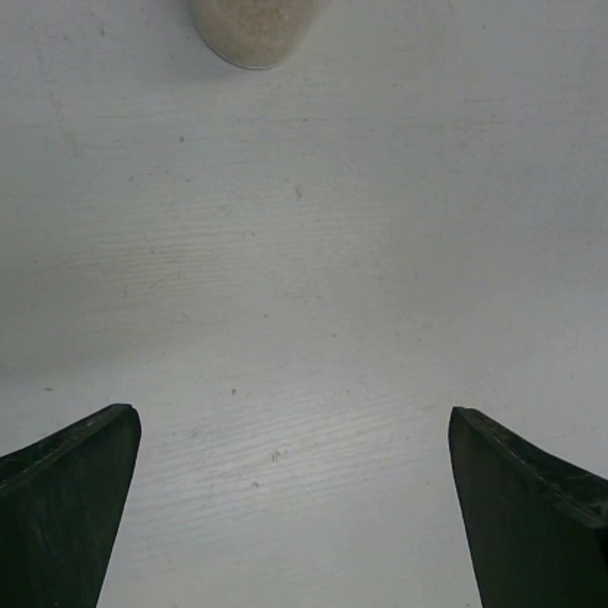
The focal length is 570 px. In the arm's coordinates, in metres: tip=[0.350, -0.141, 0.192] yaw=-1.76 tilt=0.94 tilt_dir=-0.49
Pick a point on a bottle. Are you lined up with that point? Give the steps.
Bottle: at (252, 32)
Going straight down, the gripper lands at: (184, 385)
Error right in the picture: about 0.025 m
Error up in the picture: about 0.175 m
Picture right, in the arm's axes = (cos(yaw), sin(yaw)) = (cos(-1.76), sin(-1.76)) = (-0.188, -0.982)
Picture up, in the arm's axes = (-sin(yaw), cos(yaw)) = (0.982, -0.188)
Move = error right * picture right + error up * picture up = 0.025 * (-0.188, -0.982) + 0.175 * (0.982, -0.188) = (0.167, -0.057) m
New position = tip + move = (0.350, -0.141) + (0.167, -0.057) = (0.517, -0.198) m
Distance to move = sqrt(0.167^2 + (-0.057)^2) = 0.176 m
Lined up (within 0.02 m)? 0.176 >= 0.02, so no
